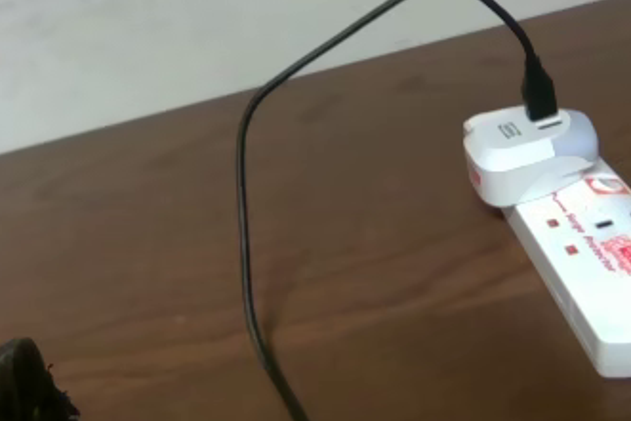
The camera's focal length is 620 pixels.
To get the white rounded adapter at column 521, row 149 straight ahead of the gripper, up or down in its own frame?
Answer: down
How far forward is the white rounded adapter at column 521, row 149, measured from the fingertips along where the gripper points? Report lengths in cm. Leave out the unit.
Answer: 23.2
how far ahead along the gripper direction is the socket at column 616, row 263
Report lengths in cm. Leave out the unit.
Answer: 16.7
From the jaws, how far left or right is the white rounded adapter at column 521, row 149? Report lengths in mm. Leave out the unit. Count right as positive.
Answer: 93
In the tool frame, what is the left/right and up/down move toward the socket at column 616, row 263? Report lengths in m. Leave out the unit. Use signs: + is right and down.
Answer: 0.125, 0.090
